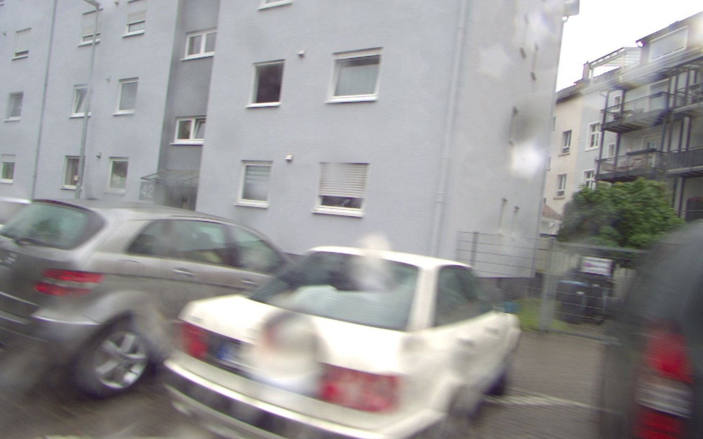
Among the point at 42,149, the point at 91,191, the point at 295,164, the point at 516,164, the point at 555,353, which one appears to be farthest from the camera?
the point at 42,149

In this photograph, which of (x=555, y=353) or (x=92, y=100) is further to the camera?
(x=92, y=100)

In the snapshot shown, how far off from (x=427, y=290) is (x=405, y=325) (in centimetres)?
228

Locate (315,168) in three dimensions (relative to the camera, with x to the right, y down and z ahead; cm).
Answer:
(-93, -126, 1194)

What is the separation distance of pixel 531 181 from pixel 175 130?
13.0 metres

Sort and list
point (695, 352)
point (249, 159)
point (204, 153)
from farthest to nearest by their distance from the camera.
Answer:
point (204, 153)
point (249, 159)
point (695, 352)

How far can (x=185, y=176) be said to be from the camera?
48.9ft

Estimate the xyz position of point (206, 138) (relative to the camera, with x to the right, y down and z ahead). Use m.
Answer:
(-4.43, -2.37, 14.06)

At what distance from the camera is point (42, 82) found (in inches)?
770

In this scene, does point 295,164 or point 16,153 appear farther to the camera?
point 16,153

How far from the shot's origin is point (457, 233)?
34.2ft

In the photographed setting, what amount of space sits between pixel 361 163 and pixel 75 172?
1461 centimetres

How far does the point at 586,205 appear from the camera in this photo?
15.7 m

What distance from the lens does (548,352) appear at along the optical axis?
7.64 meters

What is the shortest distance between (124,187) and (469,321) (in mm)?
15912

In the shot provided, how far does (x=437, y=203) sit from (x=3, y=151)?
20946 mm

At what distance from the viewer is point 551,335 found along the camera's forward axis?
9.39 metres

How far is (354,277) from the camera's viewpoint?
13.7 ft

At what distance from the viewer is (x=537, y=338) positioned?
28.8ft

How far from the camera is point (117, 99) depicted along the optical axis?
16.8 metres

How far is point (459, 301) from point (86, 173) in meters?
17.9

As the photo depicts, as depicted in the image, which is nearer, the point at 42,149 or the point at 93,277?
the point at 93,277

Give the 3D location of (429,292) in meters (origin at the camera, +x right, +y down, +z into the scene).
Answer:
(0.51, 0.47, 3.01)
